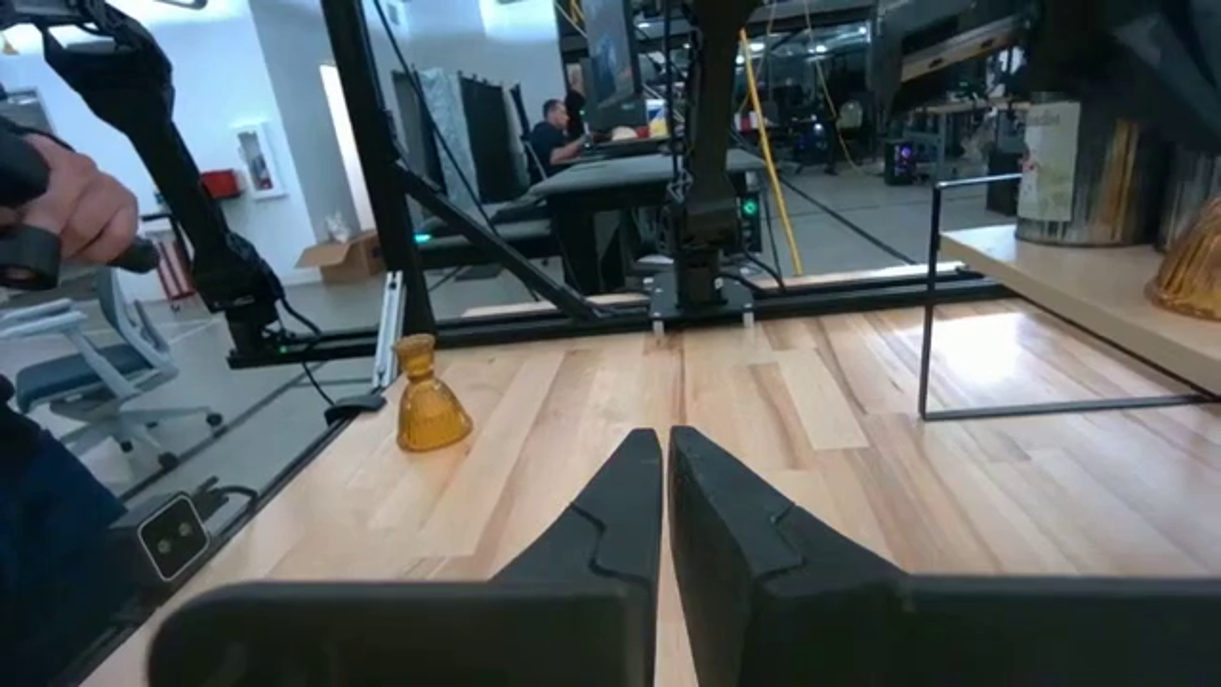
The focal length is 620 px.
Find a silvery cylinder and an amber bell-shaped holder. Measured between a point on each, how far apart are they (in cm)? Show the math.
Silvery cylinder: pixel (1109, 191), depth ≈ 33.8 cm
Amber bell-shaped holder: pixel (434, 420), depth ≈ 54.4 cm
Offset across the image ≈ 45.6 cm
Depth offset = 54.4 - 33.8 = 20.6 cm
Distance = √(offset across the image² + depth offset²) = √(45.6² + 20.6²) = 50.0 cm
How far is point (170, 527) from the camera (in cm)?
40.2
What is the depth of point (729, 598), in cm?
6.8
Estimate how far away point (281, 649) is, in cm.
3.5
